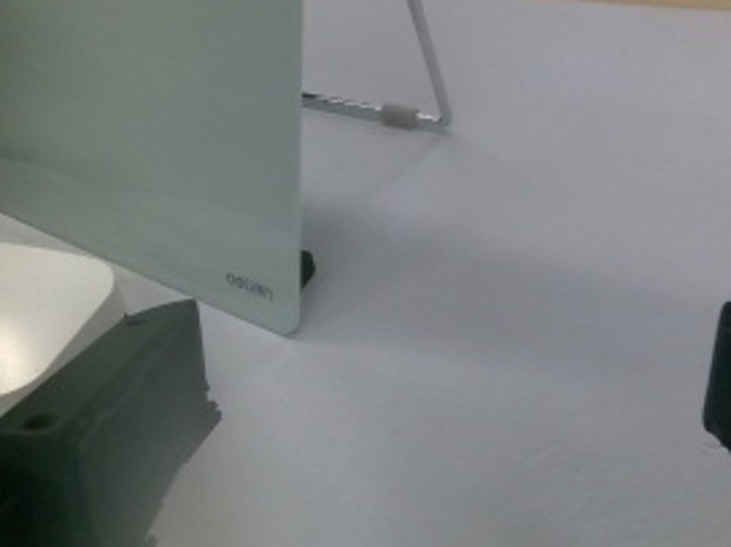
[INFO] camera-to-point column 378, row 435 distance: 16.7 cm
[INFO] camera-to-point column 554, row 44 distance: 34.4 cm
[INFO] camera-to-point column 497, row 432 distance: 16.2 cm
[INFO] camera-to-point column 179, row 195 distance: 21.2 cm
[INFO] camera-to-point column 546, row 483 distance: 14.8 cm
[INFO] camera-to-point column 451, row 249 distance: 22.3 cm
[INFO] point column 721, row 464 camera distance: 14.3 cm
[INFO] straight-line distance point column 546, row 483 to point column 497, row 432: 1.9 cm
